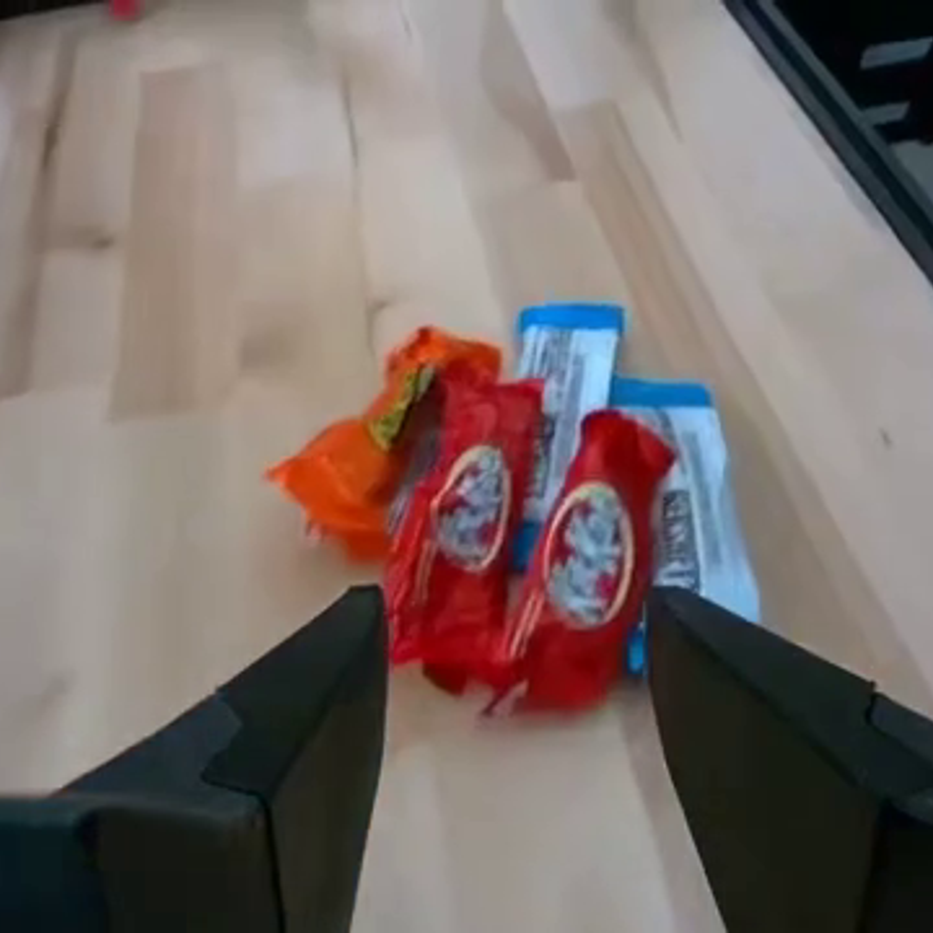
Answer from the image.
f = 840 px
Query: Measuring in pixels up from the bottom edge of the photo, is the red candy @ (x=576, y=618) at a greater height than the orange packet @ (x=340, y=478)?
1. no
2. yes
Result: 1. no
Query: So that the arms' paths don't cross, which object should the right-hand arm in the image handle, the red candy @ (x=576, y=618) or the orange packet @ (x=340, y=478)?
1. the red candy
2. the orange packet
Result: 1. the red candy
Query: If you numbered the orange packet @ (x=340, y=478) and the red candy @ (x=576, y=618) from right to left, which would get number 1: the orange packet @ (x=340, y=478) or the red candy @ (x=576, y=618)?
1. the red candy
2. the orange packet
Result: 1. the red candy
